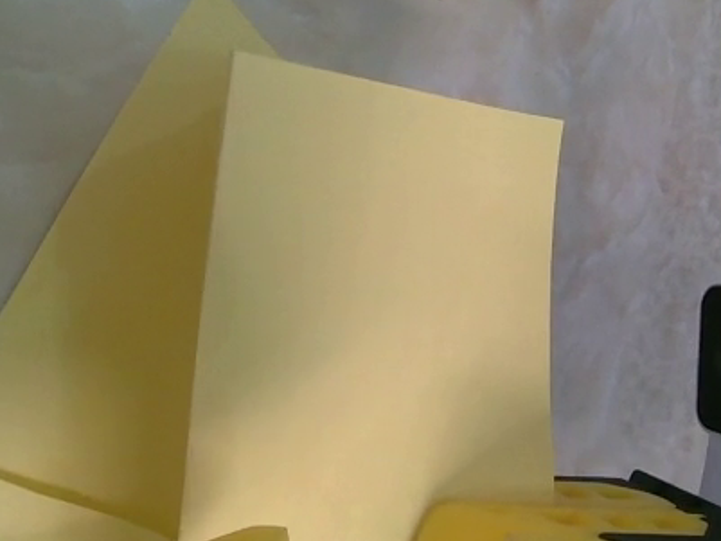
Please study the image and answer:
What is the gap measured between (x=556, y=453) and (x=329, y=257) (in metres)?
0.215

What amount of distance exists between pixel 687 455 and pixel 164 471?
44.8cm

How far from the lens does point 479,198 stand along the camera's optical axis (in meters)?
0.136

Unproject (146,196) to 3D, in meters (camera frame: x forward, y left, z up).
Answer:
(0.131, 0.039, 0.013)

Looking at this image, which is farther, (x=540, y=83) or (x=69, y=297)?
(x=540, y=83)

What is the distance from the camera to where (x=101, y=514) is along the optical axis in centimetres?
13.1

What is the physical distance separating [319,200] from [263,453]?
0.143ft

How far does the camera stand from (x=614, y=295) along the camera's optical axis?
32.5cm

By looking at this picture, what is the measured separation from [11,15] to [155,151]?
0.031 meters

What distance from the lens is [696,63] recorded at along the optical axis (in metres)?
0.372

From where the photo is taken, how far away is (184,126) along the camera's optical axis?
0.445 feet

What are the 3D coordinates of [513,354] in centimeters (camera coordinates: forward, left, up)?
(14.2, -3.1, -1.7)

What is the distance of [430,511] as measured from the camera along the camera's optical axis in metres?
0.136

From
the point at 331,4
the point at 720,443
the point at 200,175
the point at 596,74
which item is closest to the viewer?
the point at 200,175

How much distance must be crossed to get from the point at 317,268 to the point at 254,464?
0.034 m

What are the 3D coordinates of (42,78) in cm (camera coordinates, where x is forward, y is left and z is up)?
(11.5, 5.0, 3.0)

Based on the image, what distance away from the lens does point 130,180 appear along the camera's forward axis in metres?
0.128

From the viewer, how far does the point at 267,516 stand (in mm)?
120

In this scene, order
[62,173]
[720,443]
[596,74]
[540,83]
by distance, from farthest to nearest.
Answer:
[720,443], [596,74], [540,83], [62,173]

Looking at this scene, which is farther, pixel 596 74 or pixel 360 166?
pixel 596 74

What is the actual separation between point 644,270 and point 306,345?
0.278 metres

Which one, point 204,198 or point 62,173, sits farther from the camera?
point 204,198

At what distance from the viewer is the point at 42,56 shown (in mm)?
114
